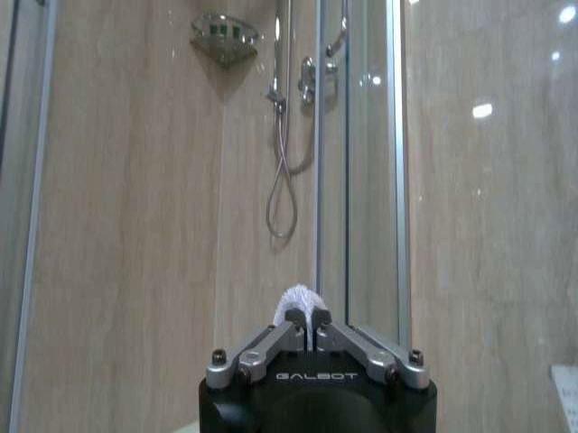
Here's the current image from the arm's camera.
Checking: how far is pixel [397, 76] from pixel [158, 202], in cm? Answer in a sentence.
As the crow flies, pixel [397, 76] to pixel [158, 202] is 98.2 cm.
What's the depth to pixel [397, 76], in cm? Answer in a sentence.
Pixel [397, 76] appears at a camera distance of 96.4 cm.
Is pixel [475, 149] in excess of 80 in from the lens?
No
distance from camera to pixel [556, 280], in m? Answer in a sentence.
Pixel [556, 280] appears at a camera distance of 0.742 m.
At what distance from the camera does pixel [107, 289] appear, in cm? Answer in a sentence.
The estimated depth of pixel [107, 289] from the camera is 103.5 cm.
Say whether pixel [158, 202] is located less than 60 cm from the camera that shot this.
No
